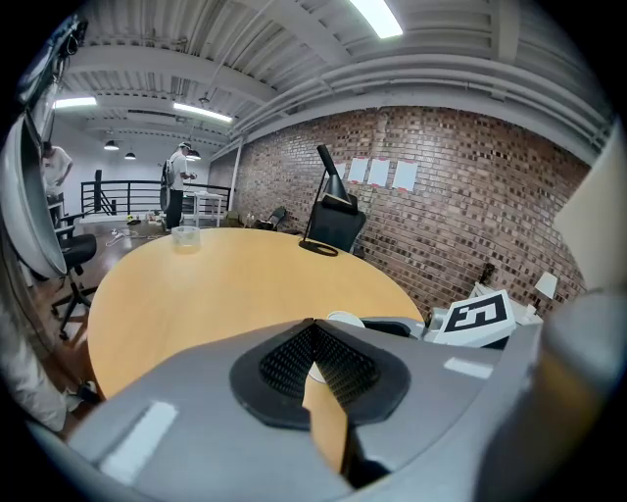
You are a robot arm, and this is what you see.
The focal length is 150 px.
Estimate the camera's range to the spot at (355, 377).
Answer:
I'd say 65 millimetres.
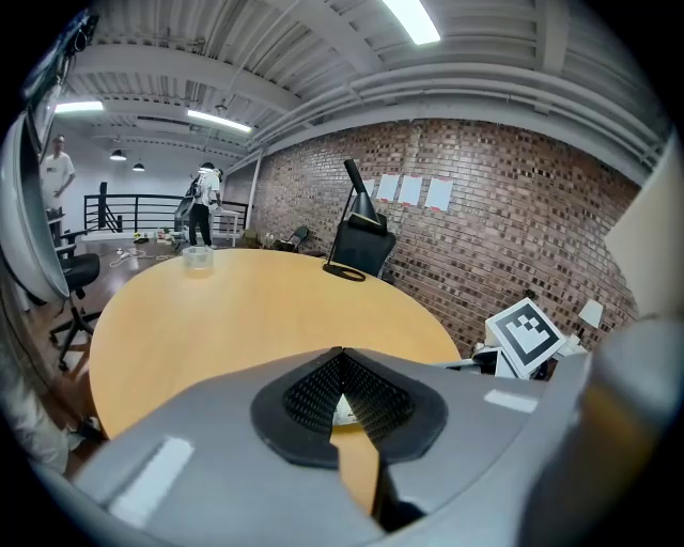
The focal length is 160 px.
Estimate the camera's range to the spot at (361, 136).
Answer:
I'd say 1802 millimetres.
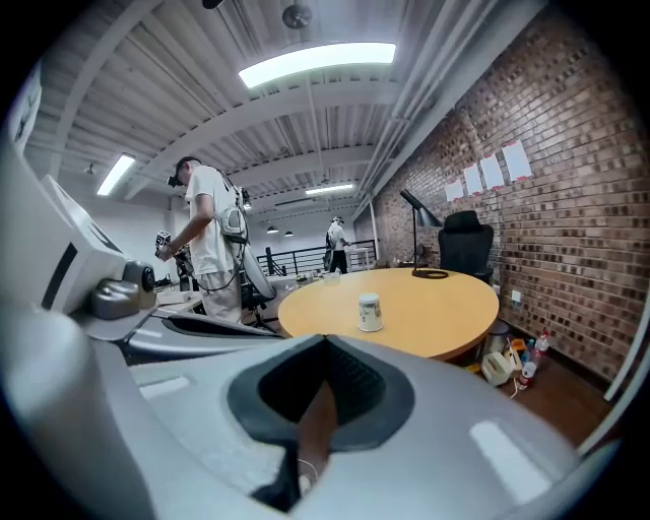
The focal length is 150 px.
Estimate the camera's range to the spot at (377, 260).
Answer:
I'd say 4868 millimetres.
